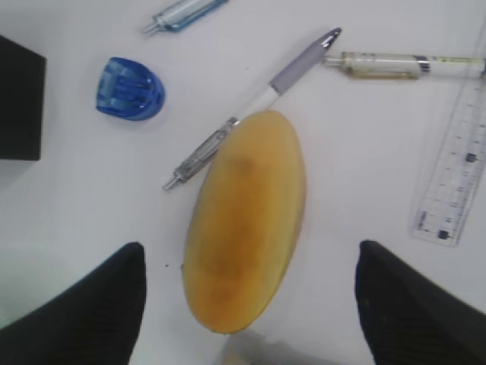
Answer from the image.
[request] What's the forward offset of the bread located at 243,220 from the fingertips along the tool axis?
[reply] Still 6.0 centimetres.
